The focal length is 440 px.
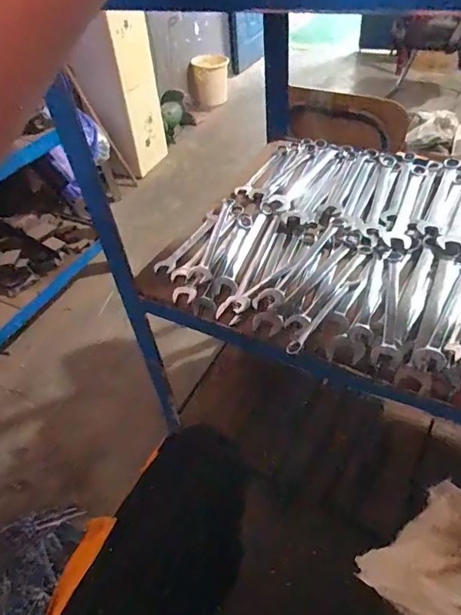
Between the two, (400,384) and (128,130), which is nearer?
(400,384)

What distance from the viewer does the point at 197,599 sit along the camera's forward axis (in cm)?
54.0

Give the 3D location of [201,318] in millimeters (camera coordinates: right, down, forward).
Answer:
(-45, 14, 663)

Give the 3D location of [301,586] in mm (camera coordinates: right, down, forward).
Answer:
(82, 323, 535)

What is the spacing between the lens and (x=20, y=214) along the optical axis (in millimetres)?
1540

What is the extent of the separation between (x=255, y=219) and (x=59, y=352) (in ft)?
3.098

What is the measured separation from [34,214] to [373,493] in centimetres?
149.1

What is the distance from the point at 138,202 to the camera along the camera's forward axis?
7.285ft

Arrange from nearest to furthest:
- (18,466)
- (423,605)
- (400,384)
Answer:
(423,605) → (400,384) → (18,466)

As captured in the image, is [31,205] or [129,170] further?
[129,170]

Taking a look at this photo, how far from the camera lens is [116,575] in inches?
21.63

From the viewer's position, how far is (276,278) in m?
0.713

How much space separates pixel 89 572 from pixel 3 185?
49.99 inches

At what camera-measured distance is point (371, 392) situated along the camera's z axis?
1.866 feet

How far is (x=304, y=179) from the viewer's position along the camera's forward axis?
889 mm

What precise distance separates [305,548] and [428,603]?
0.478 feet

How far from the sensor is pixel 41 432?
1.282 m

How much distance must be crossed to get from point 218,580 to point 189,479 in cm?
11.9

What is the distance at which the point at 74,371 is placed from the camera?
1417mm

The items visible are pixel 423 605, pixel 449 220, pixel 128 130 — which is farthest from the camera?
pixel 128 130

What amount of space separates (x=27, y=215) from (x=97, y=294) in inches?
15.27

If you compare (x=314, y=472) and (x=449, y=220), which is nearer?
(x=314, y=472)

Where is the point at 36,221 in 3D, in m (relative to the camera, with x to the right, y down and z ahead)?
(-0.707, -0.318, 1.568)
